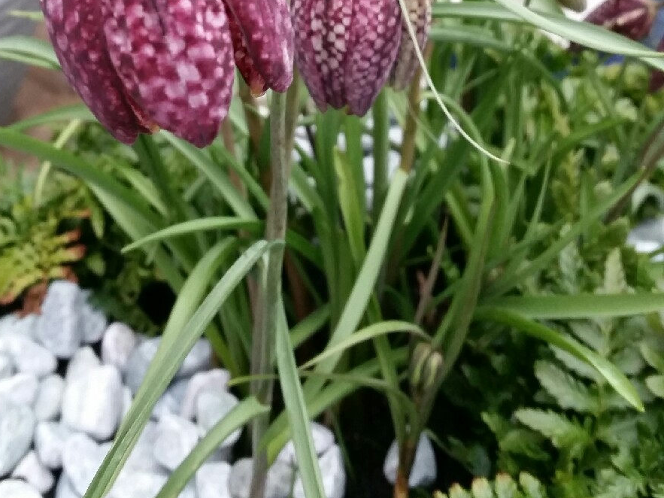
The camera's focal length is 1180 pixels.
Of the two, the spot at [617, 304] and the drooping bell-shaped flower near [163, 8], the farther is the spot at [617, 304].
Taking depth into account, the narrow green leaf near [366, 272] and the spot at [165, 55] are 0.096 m apart.
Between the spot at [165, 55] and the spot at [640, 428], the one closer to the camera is the spot at [165, 55].
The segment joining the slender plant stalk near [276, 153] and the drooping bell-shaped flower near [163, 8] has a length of 0.043 m.
